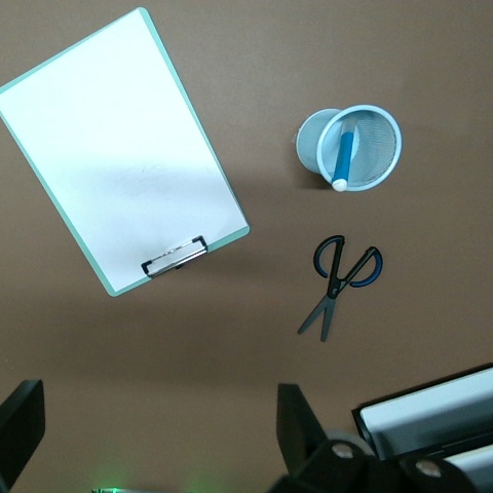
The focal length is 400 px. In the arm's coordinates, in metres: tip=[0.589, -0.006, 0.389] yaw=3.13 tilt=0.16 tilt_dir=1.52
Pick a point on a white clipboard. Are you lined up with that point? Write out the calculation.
White clipboard: at (102, 120)
Spot straight below the gripper: (180, 214)
Offset right in the image ~ -0.097 m
Offset up in the image ~ 0.122 m
Image right, in the arm's axes = (cos(yaw), sin(yaw)) = (cos(3.13), sin(3.13)) = (-1.000, 0.012)
Image up, in the arm's axes = (-sin(yaw), cos(yaw)) = (-0.012, -1.000)
Move = offset right * image right + offset up * image up = -0.097 * (-1.000, 0.012) + 0.122 * (-0.012, -1.000) = (0.096, -0.123) m
Target = tip + move = (0.589, -0.006) + (0.096, -0.123) = (0.685, -0.129) m
Distance to move = sqrt(0.096**2 + (-0.123)**2) = 0.156 m
Lined up (within 0.02 m)? 0.156 >= 0.02, so no
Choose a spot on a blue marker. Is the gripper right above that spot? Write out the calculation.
Blue marker: at (342, 172)
Spot straight below the gripper: (180, 214)
Offset right in the image ~ 0.175 m
Offset up in the image ~ 0.063 m
Image right, in the arm's axes = (cos(yaw), sin(yaw)) = (cos(3.13), sin(3.13)) = (-1.000, 0.012)
Image up, in the arm's axes = (-sin(yaw), cos(yaw)) = (-0.012, -1.000)
Move = offset right * image right + offset up * image up = 0.175 * (-1.000, 0.012) + 0.063 * (-0.012, -1.000) = (-0.176, -0.061) m
Target = tip + move = (0.589, -0.006) + (-0.176, -0.061) = (0.413, -0.067) m
Distance to move = sqrt((-0.176)**2 + (-0.061)**2) = 0.186 m
Lined up (within 0.02 m)? 0.186 >= 0.02, so no
